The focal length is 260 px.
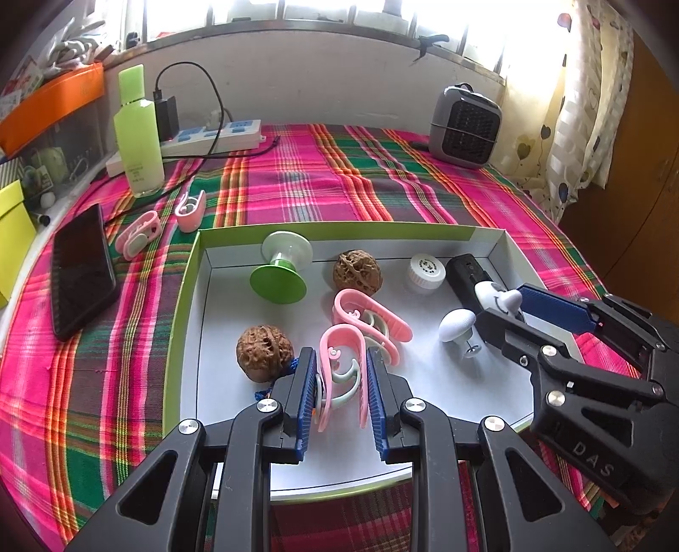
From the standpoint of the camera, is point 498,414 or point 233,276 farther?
point 233,276

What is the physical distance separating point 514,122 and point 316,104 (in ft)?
1.684

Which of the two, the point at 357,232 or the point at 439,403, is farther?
the point at 357,232

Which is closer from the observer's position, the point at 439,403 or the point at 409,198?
the point at 439,403

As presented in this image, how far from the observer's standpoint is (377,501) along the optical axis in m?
0.096

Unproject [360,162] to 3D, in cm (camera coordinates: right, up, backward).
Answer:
(2.7, 16.4, -31.2)

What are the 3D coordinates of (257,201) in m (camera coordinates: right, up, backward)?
(-0.077, 0.081, -0.227)

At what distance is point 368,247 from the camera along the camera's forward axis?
7.12 inches

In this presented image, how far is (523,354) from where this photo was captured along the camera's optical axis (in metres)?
0.095

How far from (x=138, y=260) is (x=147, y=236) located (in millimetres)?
24

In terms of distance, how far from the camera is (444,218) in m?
0.250

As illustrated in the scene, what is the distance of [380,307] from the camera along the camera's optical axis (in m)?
0.146

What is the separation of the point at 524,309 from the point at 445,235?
8.1 centimetres

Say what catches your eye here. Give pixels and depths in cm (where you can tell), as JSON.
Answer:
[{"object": "black phone", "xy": [81, 268]}, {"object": "power strip", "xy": [209, 136], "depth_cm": 28.5}, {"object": "white cap", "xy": [427, 272], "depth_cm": 16.7}, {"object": "pink clip", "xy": [342, 361]}, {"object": "green spool", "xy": [280, 268], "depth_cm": 13.5}, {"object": "black case", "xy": [465, 272], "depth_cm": 17.5}]

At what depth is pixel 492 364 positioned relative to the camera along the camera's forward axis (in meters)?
0.149

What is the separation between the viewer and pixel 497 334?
0.118 meters

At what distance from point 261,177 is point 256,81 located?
319 millimetres

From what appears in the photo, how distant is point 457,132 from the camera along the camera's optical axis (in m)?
0.323
